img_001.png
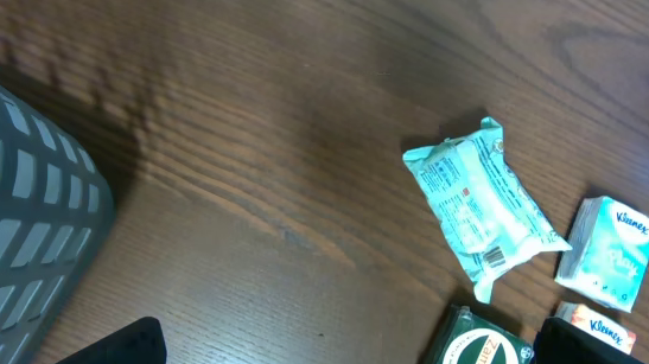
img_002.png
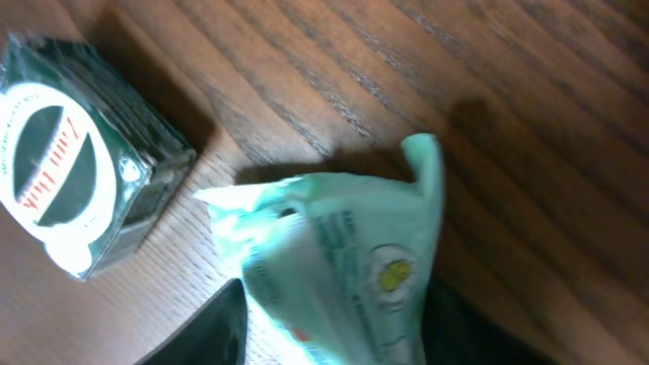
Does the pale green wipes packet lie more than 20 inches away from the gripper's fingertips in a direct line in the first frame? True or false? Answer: false
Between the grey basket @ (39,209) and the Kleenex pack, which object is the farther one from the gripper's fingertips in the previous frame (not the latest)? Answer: the Kleenex pack
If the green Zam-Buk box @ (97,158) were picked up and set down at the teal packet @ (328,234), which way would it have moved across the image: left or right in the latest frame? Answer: right
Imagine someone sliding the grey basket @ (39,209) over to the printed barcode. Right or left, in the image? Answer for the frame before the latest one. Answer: right
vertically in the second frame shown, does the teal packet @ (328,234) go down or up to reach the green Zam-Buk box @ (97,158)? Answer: up
